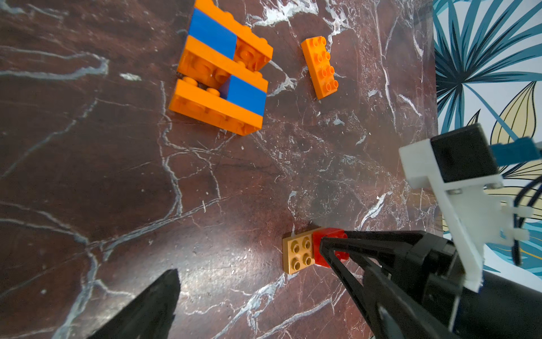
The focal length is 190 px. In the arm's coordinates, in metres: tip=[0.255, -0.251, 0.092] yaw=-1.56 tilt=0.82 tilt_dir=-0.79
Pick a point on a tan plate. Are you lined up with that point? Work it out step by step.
Tan plate: at (298, 254)
Where the gripper would land if lowered vertically: (212, 239)
Offset right in the picture ~ 0.088 m
Offset up in the picture ~ -0.026 m
Picture right, in the arm's axes = (cos(yaw), sin(yaw)) = (cos(-1.56), sin(-1.56)) = (0.011, -1.000)
Picture up, in the arm's axes = (-sin(yaw), cos(yaw)) = (1.000, 0.011)
Move = offset right * picture right + offset up * picture up = 0.088 * (0.011, -1.000) + (-0.026) * (1.000, 0.011) = (-0.025, -0.088) m
Target = tip + move = (0.255, -0.251) + (-0.025, -0.088) = (0.230, -0.339) m
Distance to move = sqrt((-0.025)**2 + (-0.088)**2) = 0.091 m
Lined up (within 0.02 m)? 0.091 >= 0.02, so no
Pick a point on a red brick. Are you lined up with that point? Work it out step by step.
Red brick: at (320, 234)
Where the gripper would land if lowered vertically: (212, 239)
Offset right in the picture ~ 0.110 m
Offset up in the picture ~ -0.009 m, ignoring height (the point only appears above the landing spot because of the viewpoint)
Picture right, in the arm's axes = (cos(yaw), sin(yaw)) = (cos(-1.56), sin(-1.56)) = (0.011, -1.000)
Picture up, in the arm's axes = (-sin(yaw), cos(yaw)) = (1.000, 0.011)
Move = offset right * picture right + offset up * picture up = 0.110 * (0.011, -1.000) + (-0.009) * (1.000, 0.011) = (-0.008, -0.110) m
Target = tip + move = (0.255, -0.251) + (-0.008, -0.110) = (0.247, -0.361) m
Distance to move = sqrt((-0.008)**2 + (-0.110)**2) = 0.110 m
Lined up (within 0.02 m)? 0.110 >= 0.02, so no
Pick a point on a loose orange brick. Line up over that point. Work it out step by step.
Loose orange brick: at (319, 67)
Where the gripper would land if lowered vertically: (212, 239)
Offset right in the picture ~ 0.122 m
Offset up in the picture ~ 0.173 m
Picture right, in the arm's axes = (cos(yaw), sin(yaw)) = (cos(-1.56), sin(-1.56)) = (0.011, -1.000)
Picture up, in the arm's axes = (-sin(yaw), cos(yaw)) = (1.000, 0.011)
Move = offset right * picture right + offset up * picture up = 0.122 * (0.011, -1.000) + 0.173 * (1.000, 0.011) = (0.174, -0.120) m
Target = tip + move = (0.255, -0.251) + (0.174, -0.120) = (0.429, -0.371) m
Distance to move = sqrt(0.174**2 + (-0.120)**2) = 0.211 m
Already lined up (within 0.02 m)? 0.211 >= 0.02, so no
